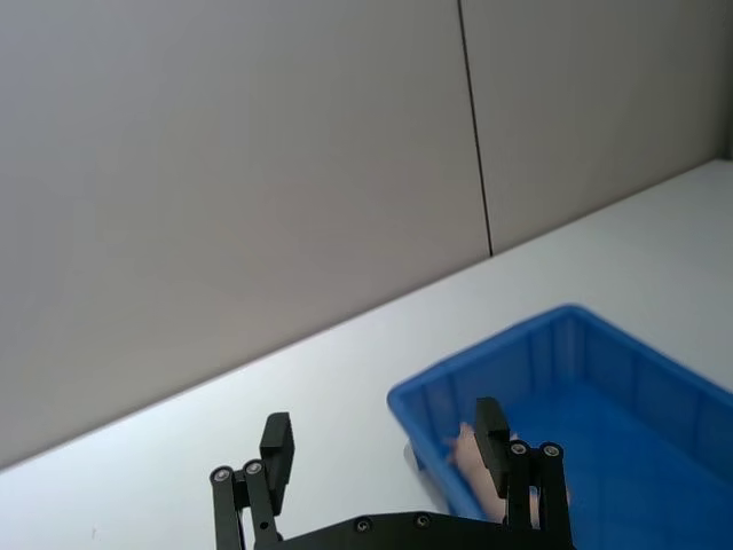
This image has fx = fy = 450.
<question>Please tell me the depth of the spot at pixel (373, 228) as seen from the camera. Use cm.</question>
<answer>~52.6cm.</answer>
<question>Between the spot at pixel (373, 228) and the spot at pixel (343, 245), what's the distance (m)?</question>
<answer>~0.042m.</answer>
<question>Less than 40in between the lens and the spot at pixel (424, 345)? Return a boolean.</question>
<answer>True</answer>
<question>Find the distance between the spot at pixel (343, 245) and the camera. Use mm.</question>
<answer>~517mm.</answer>
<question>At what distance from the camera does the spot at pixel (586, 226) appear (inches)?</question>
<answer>~24.3in.</answer>
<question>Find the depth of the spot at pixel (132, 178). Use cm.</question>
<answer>~41.1cm.</answer>
